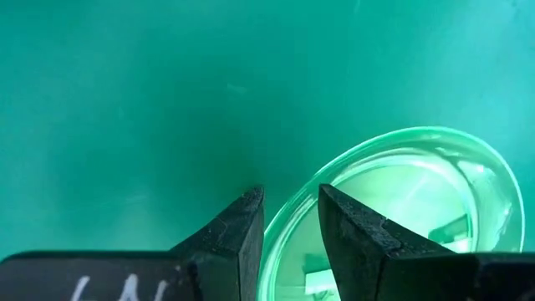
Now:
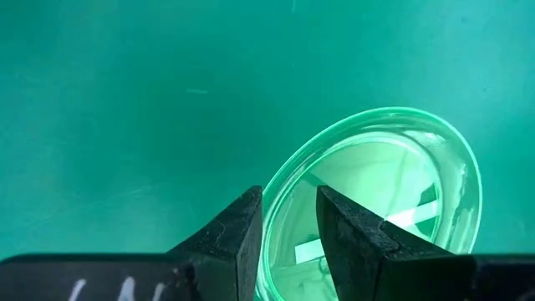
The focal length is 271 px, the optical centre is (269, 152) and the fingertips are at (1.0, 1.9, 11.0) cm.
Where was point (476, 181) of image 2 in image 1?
[520, 224]
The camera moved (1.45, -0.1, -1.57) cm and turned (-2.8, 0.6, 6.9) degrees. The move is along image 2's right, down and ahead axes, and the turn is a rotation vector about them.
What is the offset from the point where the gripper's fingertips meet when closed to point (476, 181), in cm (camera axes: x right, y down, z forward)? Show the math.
Same point in image 1: (520, 224)
Lens distortion: small
Corrected for the turn = (520, 224) rotated by (2.8, -0.6, -6.9) degrees = (518, 180)
Parallax in x = 518 - 476 = 42 px
Pixels from centre = 518 - 269 = 249 px
Depth = (focal length · move right - pixels from centre · move ahead) / parallax = (271 · 1.45 - 249 · (-1.57)) / 42 = (392.95 - (-390.93)) / 42 = 783.88 / 42 = 18.7 cm
Right of the camera ≈ 14.5 cm
Down from the camera ≈ 2.0 cm
From the fingertips = (right, down, depth) - fingertips = (14.5, 2.0, 18.7) - (1.0, 1.9, 11.0) = (13.5, 0.1, 7.7) cm
Between the fingers? no
